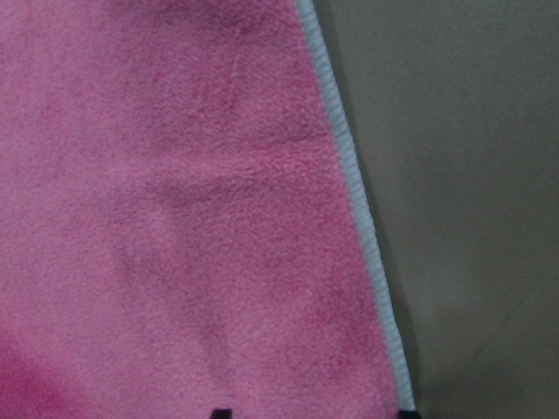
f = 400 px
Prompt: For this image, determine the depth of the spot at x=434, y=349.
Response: 0.141 m

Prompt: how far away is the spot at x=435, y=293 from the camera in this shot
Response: 0.139 m

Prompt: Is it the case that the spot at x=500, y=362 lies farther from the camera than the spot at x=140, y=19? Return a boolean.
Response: false

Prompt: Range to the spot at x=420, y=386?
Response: 0.144 m

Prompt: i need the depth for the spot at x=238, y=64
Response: 0.146 m

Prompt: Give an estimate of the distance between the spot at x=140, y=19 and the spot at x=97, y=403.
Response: 0.174 m

